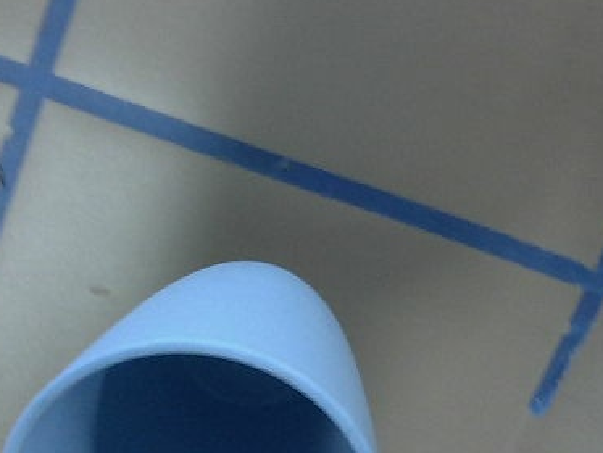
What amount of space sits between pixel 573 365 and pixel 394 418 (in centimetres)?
7.6

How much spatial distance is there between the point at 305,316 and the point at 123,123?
12.8cm

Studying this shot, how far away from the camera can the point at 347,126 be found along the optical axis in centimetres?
28.5

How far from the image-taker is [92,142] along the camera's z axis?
0.29 metres

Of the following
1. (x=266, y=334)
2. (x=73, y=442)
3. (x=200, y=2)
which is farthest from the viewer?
(x=200, y=2)

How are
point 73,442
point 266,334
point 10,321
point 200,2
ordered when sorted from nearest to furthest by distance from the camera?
point 266,334
point 73,442
point 200,2
point 10,321

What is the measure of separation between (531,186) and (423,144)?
4.5cm

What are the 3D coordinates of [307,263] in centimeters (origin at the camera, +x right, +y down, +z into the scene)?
(0.2, 1.5, 29.5)

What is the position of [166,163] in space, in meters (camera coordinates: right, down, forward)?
(-0.052, -0.024, 0.289)

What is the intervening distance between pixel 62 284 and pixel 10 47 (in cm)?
9.2

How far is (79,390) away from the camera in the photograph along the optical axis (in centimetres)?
19.5

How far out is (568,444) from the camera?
1.008 feet

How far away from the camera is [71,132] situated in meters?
0.29

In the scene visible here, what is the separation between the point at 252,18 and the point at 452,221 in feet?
0.35

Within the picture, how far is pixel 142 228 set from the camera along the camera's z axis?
0.29m

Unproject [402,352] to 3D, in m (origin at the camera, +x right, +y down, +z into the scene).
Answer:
(0.041, 0.051, 0.301)

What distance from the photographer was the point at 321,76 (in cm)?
28.2

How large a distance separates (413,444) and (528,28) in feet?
0.56

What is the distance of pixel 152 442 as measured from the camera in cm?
22.7

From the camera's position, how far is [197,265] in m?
0.30

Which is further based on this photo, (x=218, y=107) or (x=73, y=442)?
(x=218, y=107)

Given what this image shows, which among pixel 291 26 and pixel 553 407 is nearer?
pixel 291 26

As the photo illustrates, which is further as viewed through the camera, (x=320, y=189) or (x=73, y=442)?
(x=320, y=189)
